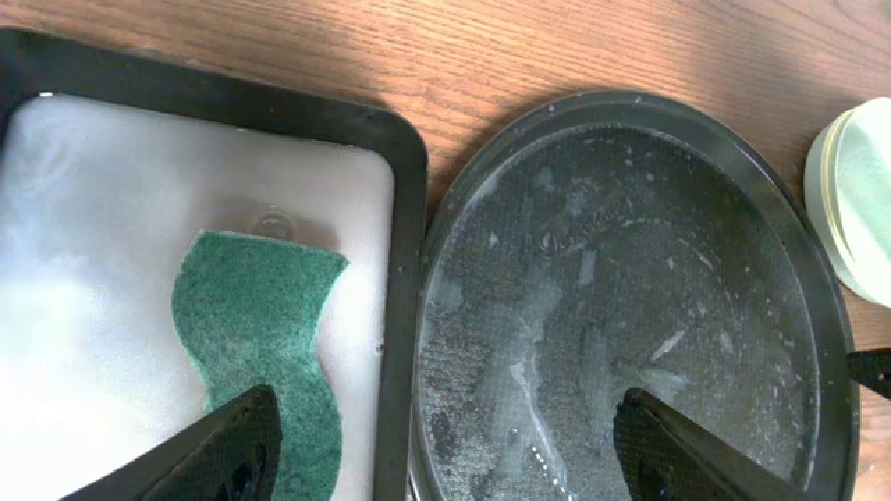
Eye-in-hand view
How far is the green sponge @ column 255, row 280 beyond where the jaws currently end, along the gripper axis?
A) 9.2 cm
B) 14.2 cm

A) 9.2 cm

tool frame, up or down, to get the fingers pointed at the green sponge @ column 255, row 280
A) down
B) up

A) down

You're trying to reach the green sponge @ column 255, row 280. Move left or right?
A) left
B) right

A) left

